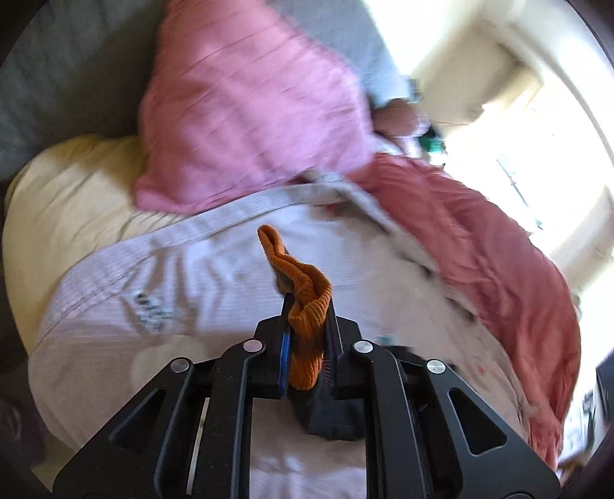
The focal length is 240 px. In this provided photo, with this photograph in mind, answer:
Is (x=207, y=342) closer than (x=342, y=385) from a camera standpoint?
No

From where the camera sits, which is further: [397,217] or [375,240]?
[397,217]

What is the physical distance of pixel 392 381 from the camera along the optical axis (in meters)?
0.06

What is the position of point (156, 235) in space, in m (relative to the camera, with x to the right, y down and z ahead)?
(-0.163, -0.010, 0.220)

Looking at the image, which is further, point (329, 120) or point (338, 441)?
point (329, 120)

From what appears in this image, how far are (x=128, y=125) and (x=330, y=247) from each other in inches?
15.60

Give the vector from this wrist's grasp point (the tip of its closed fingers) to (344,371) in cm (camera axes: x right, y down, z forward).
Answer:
(1.3, 0.7, -6.2)

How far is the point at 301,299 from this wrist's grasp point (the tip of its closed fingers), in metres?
0.02

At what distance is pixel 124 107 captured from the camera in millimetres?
231

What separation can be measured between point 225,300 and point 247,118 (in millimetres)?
250

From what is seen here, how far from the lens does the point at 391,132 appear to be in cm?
94.8

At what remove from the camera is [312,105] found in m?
0.44

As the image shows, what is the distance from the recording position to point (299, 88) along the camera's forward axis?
38.6 cm

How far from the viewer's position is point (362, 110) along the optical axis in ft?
1.96

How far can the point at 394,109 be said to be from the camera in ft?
2.99

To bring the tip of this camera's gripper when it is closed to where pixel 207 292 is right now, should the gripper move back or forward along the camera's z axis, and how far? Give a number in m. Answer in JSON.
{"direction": "forward", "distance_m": 0.087}

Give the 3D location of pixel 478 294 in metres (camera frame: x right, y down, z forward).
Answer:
(0.548, 0.160, 0.596)

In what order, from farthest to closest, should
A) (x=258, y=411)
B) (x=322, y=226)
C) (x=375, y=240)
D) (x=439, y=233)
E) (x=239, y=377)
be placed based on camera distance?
(x=439, y=233)
(x=375, y=240)
(x=322, y=226)
(x=258, y=411)
(x=239, y=377)

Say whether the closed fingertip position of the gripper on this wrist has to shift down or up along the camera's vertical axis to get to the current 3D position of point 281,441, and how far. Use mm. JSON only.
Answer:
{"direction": "down", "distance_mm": 141}

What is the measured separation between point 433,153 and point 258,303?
1916 millimetres

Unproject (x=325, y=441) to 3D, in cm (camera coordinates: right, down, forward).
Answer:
(1.9, 19.7, 17.4)

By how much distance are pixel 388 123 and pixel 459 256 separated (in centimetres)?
69.6

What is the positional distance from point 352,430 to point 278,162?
1.327ft

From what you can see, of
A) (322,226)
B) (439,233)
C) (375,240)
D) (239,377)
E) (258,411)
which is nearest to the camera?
(239,377)

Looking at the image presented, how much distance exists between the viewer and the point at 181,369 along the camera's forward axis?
0.06 m

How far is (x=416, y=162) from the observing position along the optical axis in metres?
0.78

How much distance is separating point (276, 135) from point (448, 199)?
0.60m
